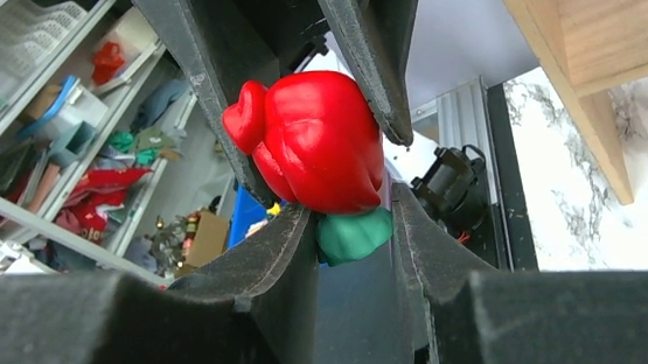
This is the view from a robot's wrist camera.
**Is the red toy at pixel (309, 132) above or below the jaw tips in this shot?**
Above.

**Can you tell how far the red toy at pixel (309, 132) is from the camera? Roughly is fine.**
105 millimetres.

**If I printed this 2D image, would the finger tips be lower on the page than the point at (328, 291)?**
No.

